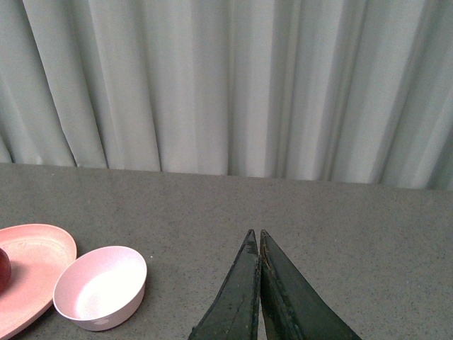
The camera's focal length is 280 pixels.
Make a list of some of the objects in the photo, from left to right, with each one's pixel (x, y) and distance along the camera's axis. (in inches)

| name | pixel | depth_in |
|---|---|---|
| dark red apple | [5, 263] | 16.3 |
| pink plate | [38, 254] | 19.0 |
| pink bowl | [103, 287] | 16.6 |
| white curtain | [347, 91] | 25.0 |

